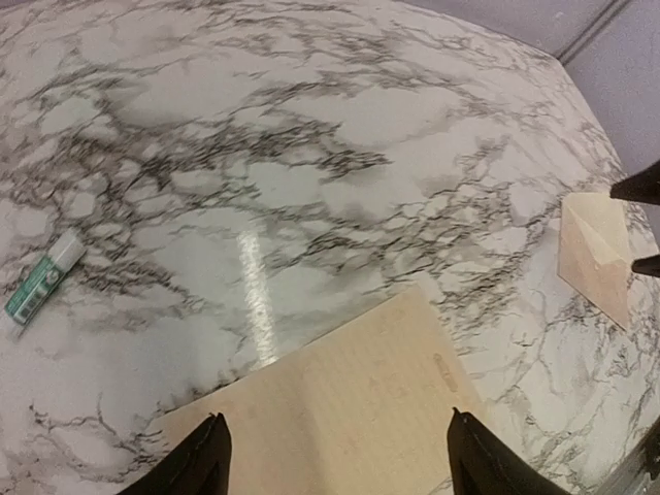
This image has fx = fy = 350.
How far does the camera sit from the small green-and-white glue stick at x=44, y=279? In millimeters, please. 167mm.
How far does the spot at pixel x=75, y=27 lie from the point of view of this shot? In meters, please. 0.255m.
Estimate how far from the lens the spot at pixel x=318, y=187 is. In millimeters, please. 268mm.
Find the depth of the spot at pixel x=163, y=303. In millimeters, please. 203mm.
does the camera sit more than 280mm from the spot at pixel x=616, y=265 Yes.
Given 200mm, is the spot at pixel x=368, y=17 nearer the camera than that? No.
